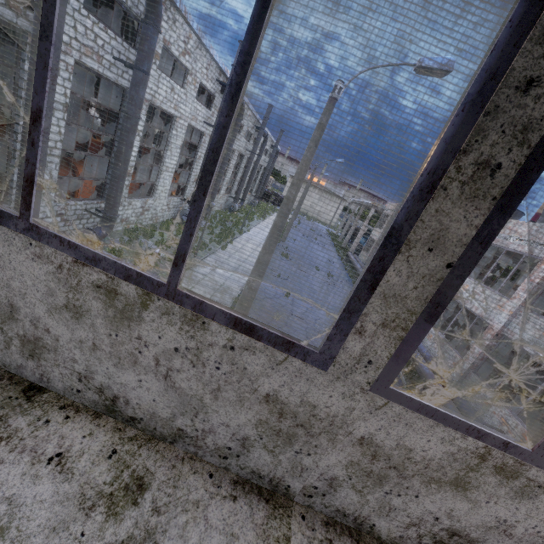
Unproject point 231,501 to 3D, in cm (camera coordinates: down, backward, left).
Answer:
(113, -134, 20)

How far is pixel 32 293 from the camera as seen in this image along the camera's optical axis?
4.27 feet

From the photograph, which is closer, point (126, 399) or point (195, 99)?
point (126, 399)

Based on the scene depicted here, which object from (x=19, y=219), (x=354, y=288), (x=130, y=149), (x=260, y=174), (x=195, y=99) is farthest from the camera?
(x=260, y=174)

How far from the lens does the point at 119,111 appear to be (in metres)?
12.1

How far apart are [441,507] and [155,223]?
2032 cm

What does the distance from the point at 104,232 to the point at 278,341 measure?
1382 cm

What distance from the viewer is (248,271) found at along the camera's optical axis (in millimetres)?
17984

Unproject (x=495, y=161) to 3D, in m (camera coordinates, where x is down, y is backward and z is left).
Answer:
(-0.37, -0.90, -0.74)

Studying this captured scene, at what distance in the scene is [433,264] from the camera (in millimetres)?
1022

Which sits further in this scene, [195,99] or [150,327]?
[195,99]

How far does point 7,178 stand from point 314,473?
40.3ft

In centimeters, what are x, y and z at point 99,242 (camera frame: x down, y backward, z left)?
(-143, -1328, 840)

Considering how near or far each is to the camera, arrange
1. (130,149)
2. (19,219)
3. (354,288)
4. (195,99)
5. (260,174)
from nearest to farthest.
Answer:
(354,288) < (19,219) < (130,149) < (195,99) < (260,174)

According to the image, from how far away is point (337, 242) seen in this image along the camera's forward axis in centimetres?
4753

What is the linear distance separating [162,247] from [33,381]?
1511 centimetres

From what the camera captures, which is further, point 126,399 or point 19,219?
point 126,399

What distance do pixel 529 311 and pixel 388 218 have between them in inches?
912

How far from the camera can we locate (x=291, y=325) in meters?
13.5

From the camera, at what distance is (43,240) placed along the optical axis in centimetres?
122

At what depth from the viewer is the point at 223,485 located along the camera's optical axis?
1.39m

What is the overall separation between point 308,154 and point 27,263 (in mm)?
7497

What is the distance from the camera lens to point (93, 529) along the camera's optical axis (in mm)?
1063
